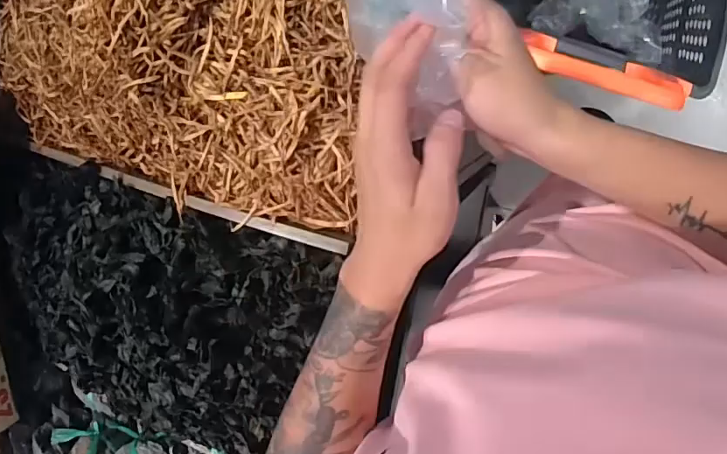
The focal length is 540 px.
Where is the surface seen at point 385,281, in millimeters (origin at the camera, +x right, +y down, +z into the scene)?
(14, 35, 346)

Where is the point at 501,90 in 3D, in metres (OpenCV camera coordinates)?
(0.080, -0.079, 0.298)

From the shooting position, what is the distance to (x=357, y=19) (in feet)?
1.08

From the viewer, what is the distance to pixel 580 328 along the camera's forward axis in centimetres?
24.9

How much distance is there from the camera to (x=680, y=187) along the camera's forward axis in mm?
296

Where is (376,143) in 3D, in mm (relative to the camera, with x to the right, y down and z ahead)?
(8, -48, 310)

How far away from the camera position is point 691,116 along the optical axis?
1.19 meters

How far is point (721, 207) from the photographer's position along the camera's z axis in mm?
288

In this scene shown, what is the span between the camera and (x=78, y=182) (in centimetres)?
72.1

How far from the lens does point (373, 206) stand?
1.062ft

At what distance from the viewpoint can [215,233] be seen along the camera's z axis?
2.250ft

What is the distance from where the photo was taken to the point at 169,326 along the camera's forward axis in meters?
0.62
